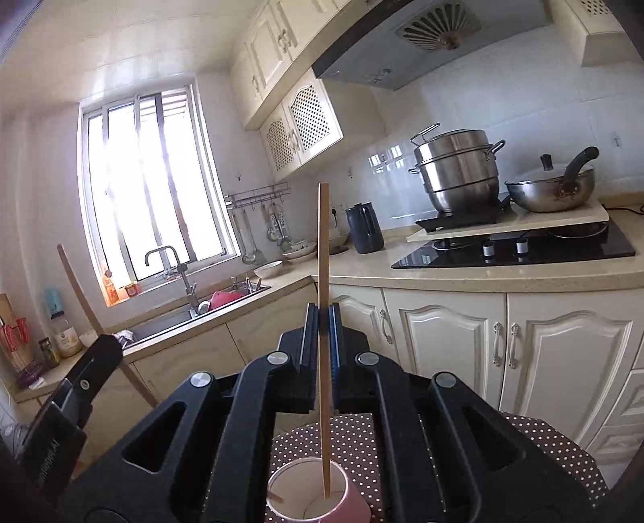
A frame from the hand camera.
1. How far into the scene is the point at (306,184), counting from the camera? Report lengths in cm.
177.8 cm.
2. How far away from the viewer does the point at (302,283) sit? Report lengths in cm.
108.1 cm.
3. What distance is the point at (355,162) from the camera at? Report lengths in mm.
1461 mm.
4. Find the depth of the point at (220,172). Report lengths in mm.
1467 mm.
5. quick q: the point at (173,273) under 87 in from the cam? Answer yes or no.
Yes.
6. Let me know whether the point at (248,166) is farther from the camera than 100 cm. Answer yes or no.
Yes.
